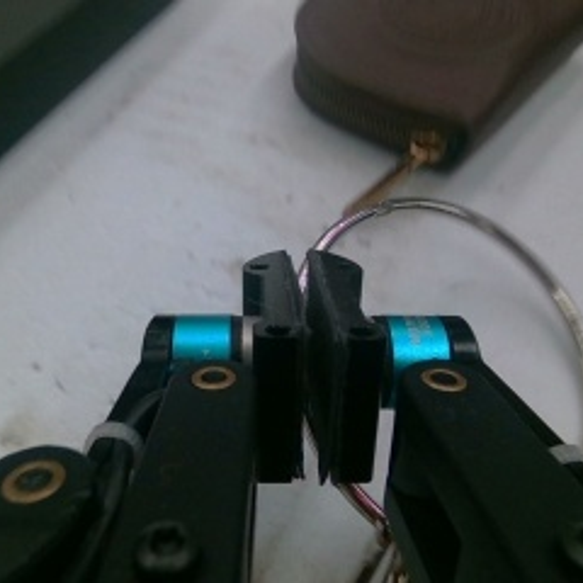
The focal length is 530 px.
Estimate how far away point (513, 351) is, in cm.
14.5
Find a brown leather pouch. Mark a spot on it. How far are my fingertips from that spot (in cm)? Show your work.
Where the fingertips would meet: pixel (297, 300), depth ≈ 11.2 cm
Brown leather pouch: pixel (411, 66), depth ≈ 17.2 cm
Forward = object depth - fingertip depth = 17.2 - 11.2 = 6.0 cm
Right of the fingertips ≈ 4.3 cm
Down from the fingertips ≈ -7.6 cm
Straight-line distance = √(forward² + right² + down²) = √(6.0² + 4.3² + (-7.6)²) = 10.6 cm
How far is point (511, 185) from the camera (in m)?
0.18
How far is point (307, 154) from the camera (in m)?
0.19
